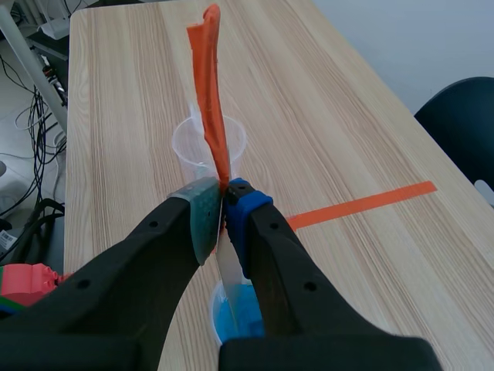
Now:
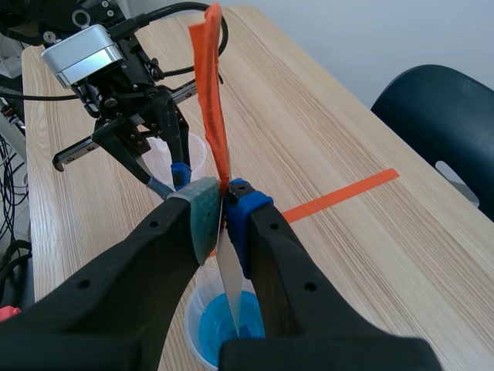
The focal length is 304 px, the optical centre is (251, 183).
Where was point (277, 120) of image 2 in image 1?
[317, 115]
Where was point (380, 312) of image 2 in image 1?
[401, 327]
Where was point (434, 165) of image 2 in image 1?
[473, 183]
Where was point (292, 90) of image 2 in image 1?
[336, 87]
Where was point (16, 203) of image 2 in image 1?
[46, 162]
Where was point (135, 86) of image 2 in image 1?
moved
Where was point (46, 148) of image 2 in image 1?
[86, 115]
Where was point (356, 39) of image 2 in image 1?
[406, 39]
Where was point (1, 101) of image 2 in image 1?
[43, 61]
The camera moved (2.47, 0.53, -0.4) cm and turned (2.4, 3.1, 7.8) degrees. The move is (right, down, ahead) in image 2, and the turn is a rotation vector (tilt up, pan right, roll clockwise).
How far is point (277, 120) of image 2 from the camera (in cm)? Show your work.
Same point in image 1: (317, 115)
Lens distortion: small
With the camera's turn undone = (317, 115) rotated by (-2.4, -3.1, -7.8) degrees = (291, 122)
Shift in x = 291 - 277 = 14 px
Pixels from centre = 291 - 251 = 40 px
Depth = (focal length · move right - pixels from centre · move ahead) / shift = (304 · 2.47 - 40 · (-0.4)) / 14 = (750.88 - (-16)) / 14 = 766.88 / 14 = 54.8 cm
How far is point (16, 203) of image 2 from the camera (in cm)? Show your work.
Same point in image 1: (46, 162)
Lens distortion: too large to triangulate
Depth by eye ≈ 117.9 cm
